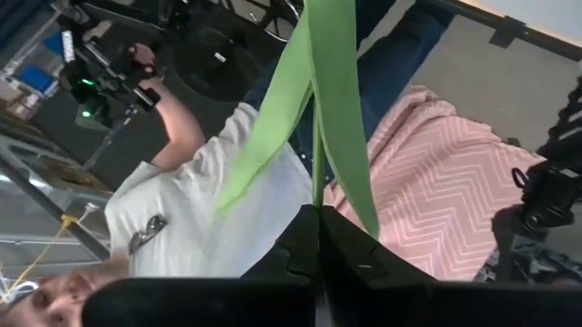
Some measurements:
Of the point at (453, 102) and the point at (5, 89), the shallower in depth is the point at (453, 102).
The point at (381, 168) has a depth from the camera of 1.9m.
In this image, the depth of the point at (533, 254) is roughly 0.6m.
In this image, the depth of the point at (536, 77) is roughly 1.4m.
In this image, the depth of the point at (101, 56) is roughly 0.6m.
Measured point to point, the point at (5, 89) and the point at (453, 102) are 4.6m apart.
